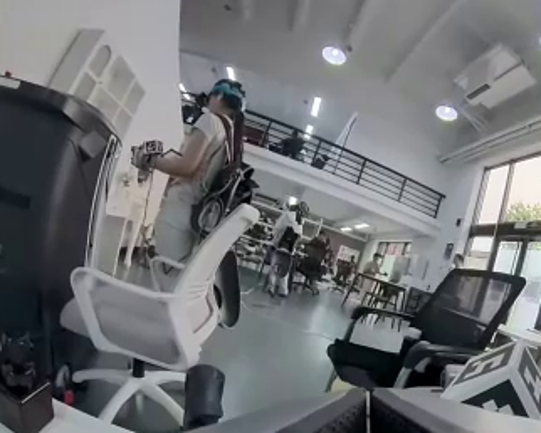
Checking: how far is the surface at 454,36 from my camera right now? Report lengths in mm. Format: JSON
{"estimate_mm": 3861}
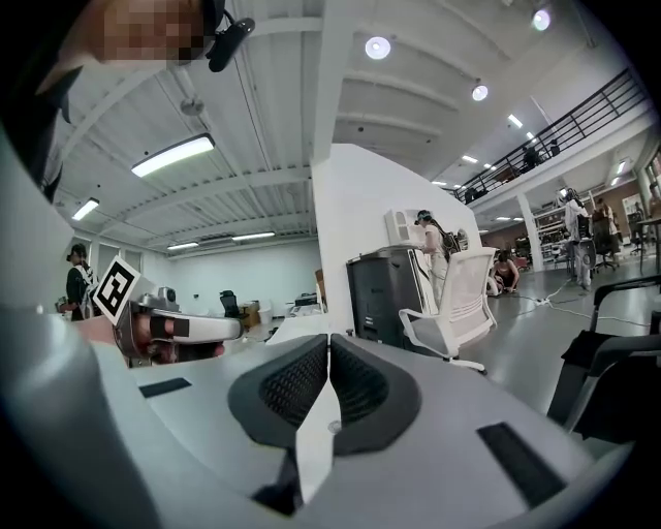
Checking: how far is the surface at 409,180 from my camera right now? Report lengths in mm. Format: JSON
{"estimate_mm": 2970}
